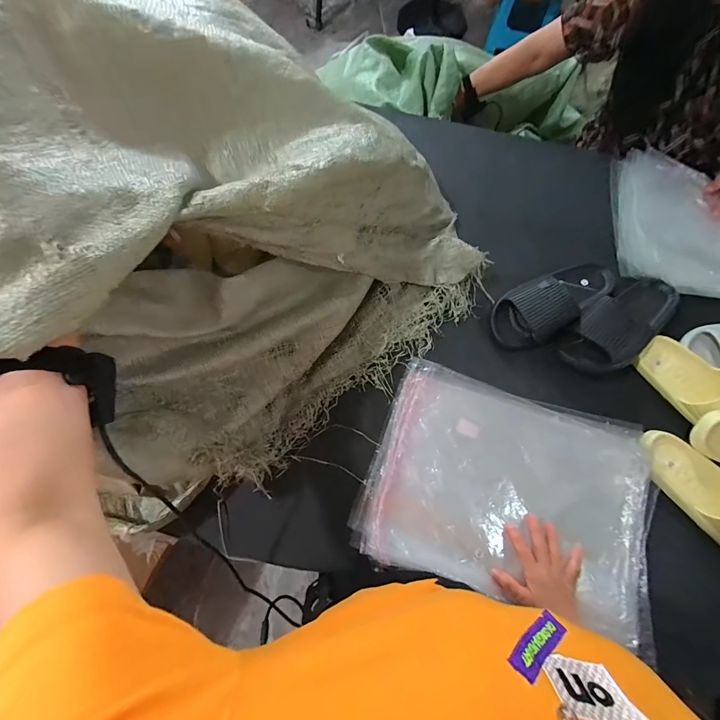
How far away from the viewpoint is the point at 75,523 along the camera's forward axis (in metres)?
0.233

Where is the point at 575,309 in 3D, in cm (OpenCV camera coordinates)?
(38.5, -8.9, 62.7)

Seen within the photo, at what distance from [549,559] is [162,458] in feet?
1.860

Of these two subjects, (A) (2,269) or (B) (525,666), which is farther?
(A) (2,269)

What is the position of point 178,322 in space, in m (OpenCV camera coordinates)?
(-0.225, -0.047, 0.435)

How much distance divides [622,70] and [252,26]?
1145 millimetres

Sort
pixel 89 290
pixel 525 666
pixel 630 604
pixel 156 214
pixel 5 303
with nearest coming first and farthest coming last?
pixel 525 666 < pixel 5 303 < pixel 89 290 < pixel 156 214 < pixel 630 604

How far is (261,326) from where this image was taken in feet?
1.695

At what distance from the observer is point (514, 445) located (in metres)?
0.578

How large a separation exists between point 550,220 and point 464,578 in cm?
83.1

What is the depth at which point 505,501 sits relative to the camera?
55.8 cm

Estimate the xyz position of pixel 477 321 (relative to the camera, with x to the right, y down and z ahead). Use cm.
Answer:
(22.4, -7.3, 67.1)

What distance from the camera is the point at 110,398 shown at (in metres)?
0.348

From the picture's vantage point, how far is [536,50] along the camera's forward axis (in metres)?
0.944

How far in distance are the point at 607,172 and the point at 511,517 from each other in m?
0.791

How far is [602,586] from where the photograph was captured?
1.704 ft

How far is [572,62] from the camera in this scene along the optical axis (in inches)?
48.16

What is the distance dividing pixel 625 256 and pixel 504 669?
0.799 m

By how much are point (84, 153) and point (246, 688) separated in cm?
43.3

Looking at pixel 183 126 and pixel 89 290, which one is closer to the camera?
pixel 89 290

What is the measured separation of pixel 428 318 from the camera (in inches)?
26.40

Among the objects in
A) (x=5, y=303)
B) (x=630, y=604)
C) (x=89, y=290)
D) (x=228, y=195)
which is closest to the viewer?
(x=5, y=303)
